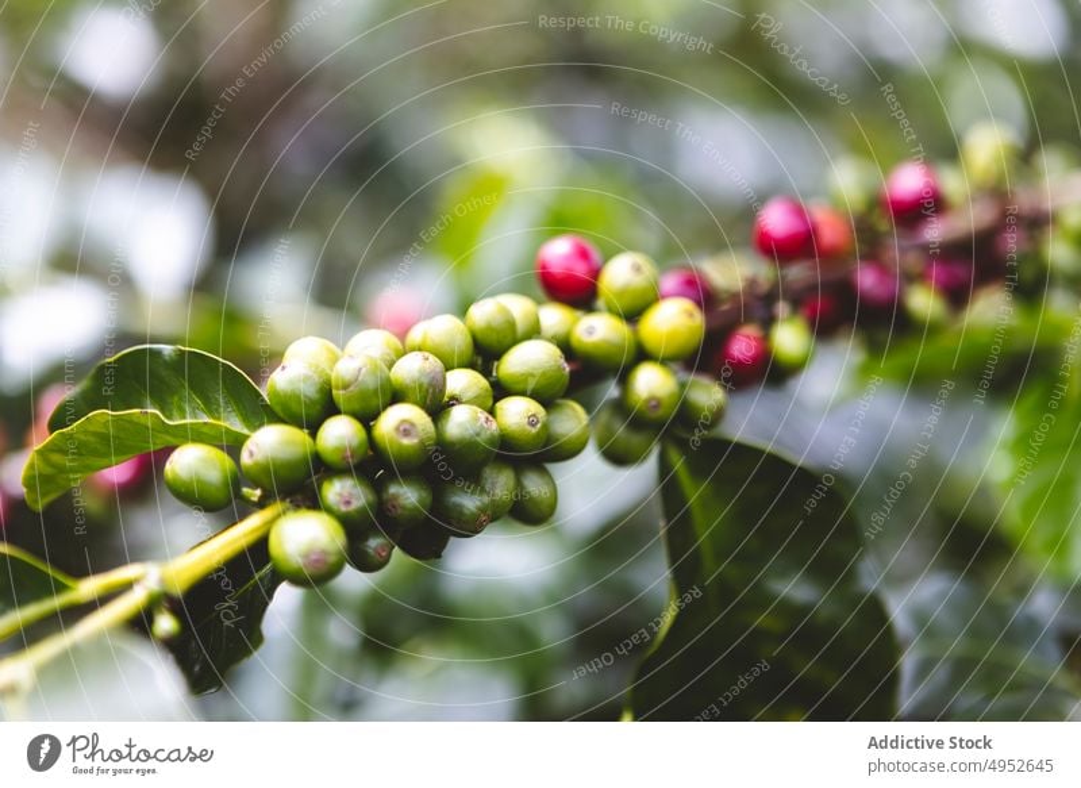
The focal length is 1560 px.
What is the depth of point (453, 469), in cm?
26.5
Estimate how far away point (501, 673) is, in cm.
41.6
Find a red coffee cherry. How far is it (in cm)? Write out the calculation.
Position in the image: (569, 269)
Edge pixels: (556, 237), (584, 306)
Size in pixels = sqrt((584 - 556)^2 + (306 - 237)^2) = 74 px
Actual size: about 1.5 cm
Depth = focal length * actual size / size in pixels = 1560 * 1.5 / 74 = 31.6 cm
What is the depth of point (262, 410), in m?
0.271
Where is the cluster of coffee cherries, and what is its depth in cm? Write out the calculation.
Position in the image: (457, 415)
Edge pixels: (189, 504), (700, 318)
Size in pixels = sqrt((700 - 189)^2 + (504 - 318)^2) = 544 px
Actual size: about 9.3 cm
Depth = focal length * actual size / size in pixels = 1560 * 9.3 / 544 = 26.7 cm
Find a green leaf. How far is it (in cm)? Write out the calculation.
Position in the image: (762, 598)
Edge pixels: (714, 441), (800, 717)
Size in pixels = sqrt((800 - 714)^2 + (717 - 441)^2) = 289 px
Actual size: about 5.9 cm
Depth = focal length * actual size / size in pixels = 1560 * 5.9 / 289 = 31.8 cm
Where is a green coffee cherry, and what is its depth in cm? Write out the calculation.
Position in the image: (307, 546)
Edge pixels: (270, 533), (345, 561)
Size in pixels = sqrt((345 - 270)^2 + (561 - 533)^2) = 80 px
Actual size: about 1.3 cm
Depth = focal length * actual size / size in pixels = 1560 * 1.3 / 80 = 25.4 cm
